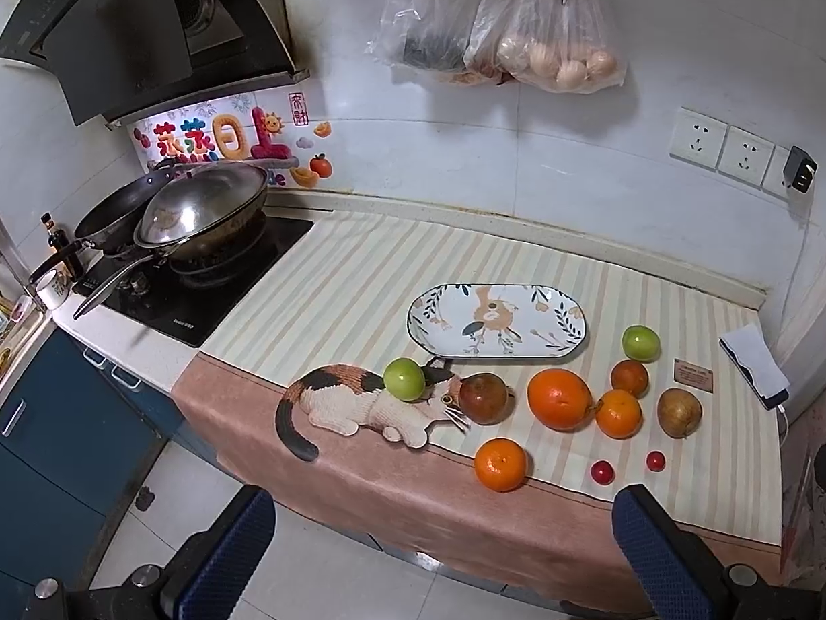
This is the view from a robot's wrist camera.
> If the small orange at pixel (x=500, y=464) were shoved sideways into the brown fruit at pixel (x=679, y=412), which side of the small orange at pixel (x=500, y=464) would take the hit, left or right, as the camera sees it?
right
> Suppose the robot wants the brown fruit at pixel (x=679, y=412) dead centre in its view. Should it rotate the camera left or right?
right
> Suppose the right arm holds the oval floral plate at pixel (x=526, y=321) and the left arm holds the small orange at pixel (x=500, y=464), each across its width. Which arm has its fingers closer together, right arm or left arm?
left arm
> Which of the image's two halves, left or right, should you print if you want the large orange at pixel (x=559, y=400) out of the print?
left
